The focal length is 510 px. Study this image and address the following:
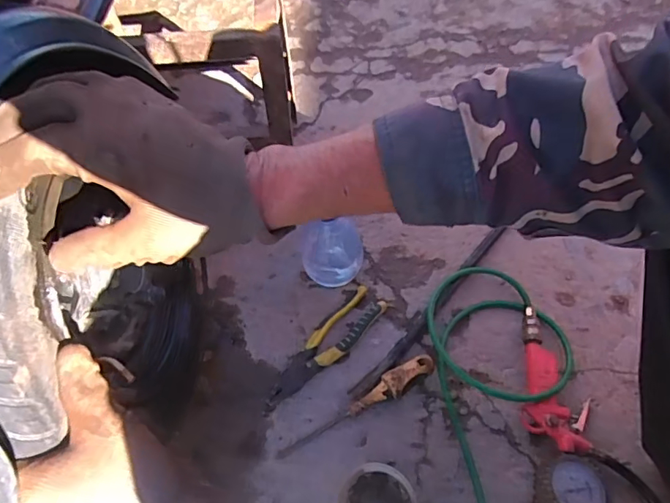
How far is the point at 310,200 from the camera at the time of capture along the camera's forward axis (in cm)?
31.8

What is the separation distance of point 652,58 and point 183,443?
57.1cm

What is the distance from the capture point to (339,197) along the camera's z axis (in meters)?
0.321

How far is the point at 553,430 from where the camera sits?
1.859 feet

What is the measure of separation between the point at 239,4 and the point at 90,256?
100.1 centimetres

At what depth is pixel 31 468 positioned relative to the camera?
0.971 ft

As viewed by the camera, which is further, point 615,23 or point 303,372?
point 615,23

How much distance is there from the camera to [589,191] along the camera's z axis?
315 mm

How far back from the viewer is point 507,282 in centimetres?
70.0

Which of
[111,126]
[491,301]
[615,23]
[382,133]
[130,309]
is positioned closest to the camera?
[111,126]

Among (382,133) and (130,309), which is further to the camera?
(130,309)

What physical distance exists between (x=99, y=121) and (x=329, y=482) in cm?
46.3

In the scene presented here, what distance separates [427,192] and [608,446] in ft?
1.444

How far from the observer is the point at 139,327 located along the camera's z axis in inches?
18.80

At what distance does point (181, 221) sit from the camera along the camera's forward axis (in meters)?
0.293

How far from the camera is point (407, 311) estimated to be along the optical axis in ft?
2.248

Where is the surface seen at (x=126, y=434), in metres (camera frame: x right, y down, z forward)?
(-0.127, 0.112, 0.309)

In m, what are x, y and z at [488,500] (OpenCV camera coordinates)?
(0.168, 0.273, 0.555)

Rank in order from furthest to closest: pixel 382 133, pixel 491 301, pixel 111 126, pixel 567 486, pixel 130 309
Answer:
pixel 491 301 > pixel 567 486 > pixel 130 309 > pixel 382 133 > pixel 111 126

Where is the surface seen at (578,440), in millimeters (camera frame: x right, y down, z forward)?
(269, 209, 560)

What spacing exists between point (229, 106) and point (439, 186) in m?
0.723

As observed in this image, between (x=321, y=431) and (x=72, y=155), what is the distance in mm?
449

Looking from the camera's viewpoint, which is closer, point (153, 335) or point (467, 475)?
point (153, 335)
